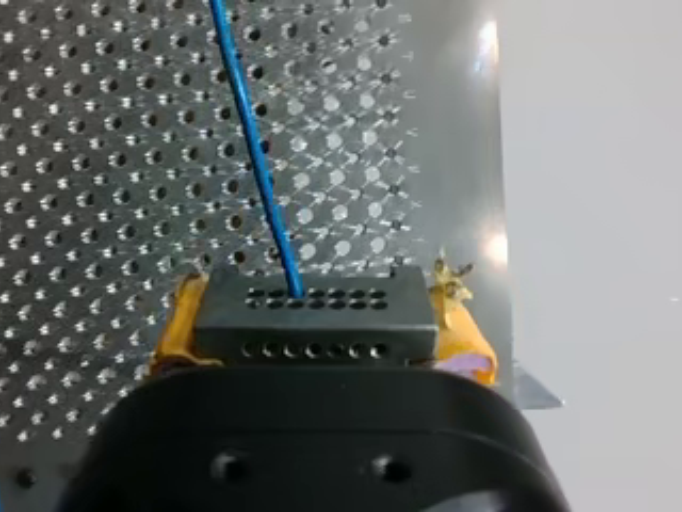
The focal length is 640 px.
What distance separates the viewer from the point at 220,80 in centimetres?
35.5

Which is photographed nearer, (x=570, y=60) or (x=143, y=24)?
(x=143, y=24)

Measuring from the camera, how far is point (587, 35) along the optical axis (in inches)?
14.47

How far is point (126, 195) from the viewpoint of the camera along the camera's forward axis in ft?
1.170

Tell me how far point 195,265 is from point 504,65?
0.685 ft

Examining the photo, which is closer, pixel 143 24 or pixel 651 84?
pixel 143 24

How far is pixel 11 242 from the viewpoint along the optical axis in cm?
35.2

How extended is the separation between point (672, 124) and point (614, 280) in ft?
0.308

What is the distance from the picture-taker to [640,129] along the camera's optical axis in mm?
374

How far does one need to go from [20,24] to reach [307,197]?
182 millimetres

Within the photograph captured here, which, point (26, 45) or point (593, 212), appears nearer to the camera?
point (26, 45)

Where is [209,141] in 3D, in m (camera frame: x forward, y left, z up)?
(0.353, 0.073, 0.064)

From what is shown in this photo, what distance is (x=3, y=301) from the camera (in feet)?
1.163

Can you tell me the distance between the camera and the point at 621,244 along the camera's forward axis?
1.255ft

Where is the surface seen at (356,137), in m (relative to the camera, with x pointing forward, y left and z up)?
(0.358, -0.009, 0.066)

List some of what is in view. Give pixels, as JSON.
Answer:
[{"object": "black connector", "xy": [310, 299]}, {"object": "blue cable", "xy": [256, 154]}]

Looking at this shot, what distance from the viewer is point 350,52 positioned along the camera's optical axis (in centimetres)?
35.4

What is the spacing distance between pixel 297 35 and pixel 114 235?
0.495 ft
